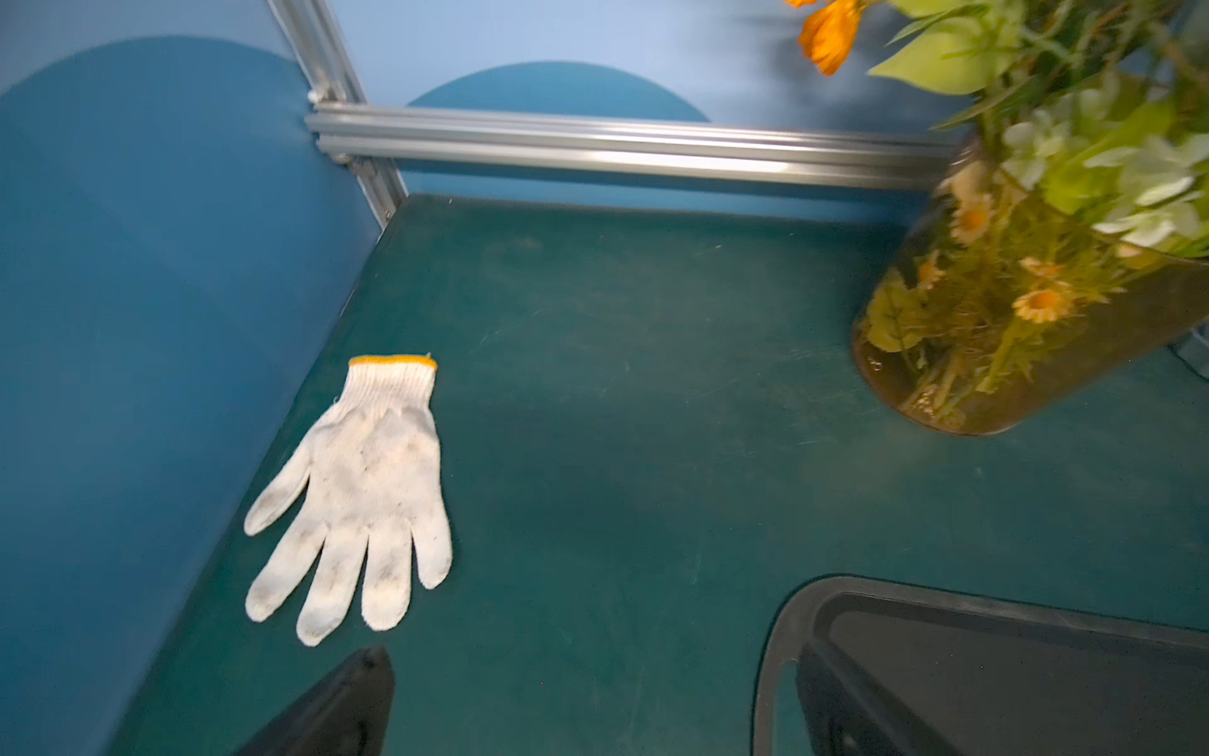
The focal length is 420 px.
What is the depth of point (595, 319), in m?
0.39
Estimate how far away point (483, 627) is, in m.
0.27
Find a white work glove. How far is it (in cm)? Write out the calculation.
Pixel: (367, 455)
Edges: (254, 502), (442, 499)
Size in pixels = √((442 − 254)² + (502 − 499)²) = 188 px
Physical size ≈ 14.0 cm
Distance from the camera = focal length × physical size / size in pixels = 420 × 14.0 / 188 = 31.3 cm
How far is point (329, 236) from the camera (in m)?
0.42
